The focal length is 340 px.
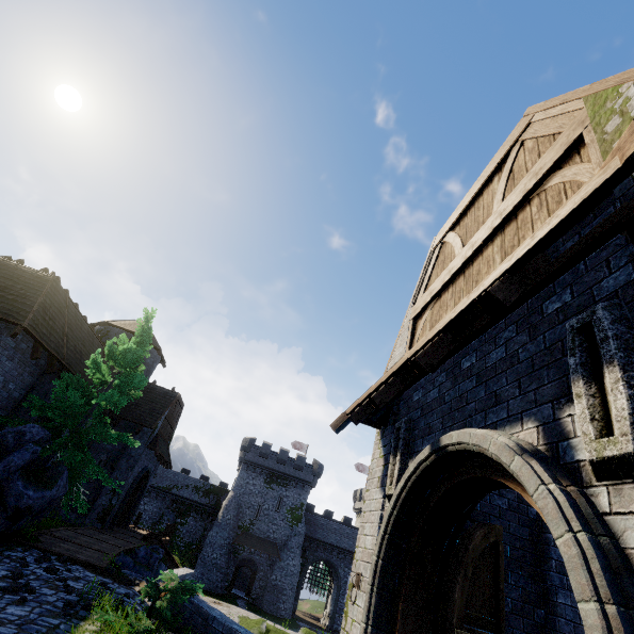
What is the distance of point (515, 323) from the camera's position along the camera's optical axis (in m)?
3.99

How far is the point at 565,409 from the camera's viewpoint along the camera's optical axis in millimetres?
2891

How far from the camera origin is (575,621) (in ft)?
17.5

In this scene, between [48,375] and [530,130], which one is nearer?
[530,130]

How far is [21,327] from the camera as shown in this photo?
1169 cm

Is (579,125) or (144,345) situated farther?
(144,345)

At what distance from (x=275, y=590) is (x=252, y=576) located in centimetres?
329

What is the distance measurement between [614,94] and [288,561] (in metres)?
49.4

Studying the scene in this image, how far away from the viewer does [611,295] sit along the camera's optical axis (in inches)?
113

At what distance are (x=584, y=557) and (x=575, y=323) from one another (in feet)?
5.75

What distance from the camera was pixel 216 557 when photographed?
38919 mm

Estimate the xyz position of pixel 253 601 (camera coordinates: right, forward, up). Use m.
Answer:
(-7.36, 38.34, -32.61)

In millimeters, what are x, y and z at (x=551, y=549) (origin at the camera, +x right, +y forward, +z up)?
(3963, 5830, -3944)

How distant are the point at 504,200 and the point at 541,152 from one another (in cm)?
73

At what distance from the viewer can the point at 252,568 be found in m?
40.8

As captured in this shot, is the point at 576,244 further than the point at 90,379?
No

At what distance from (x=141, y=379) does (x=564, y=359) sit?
1553cm

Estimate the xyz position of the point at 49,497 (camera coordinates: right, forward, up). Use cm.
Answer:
(-855, 1056, -576)

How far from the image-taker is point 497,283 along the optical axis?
2.76 metres

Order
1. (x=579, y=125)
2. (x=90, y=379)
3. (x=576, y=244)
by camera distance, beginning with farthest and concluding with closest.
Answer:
(x=90, y=379) → (x=579, y=125) → (x=576, y=244)

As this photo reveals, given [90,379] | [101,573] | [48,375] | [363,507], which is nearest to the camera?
[363,507]

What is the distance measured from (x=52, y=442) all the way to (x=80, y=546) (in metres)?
4.52

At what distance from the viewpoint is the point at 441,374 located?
5.31 metres
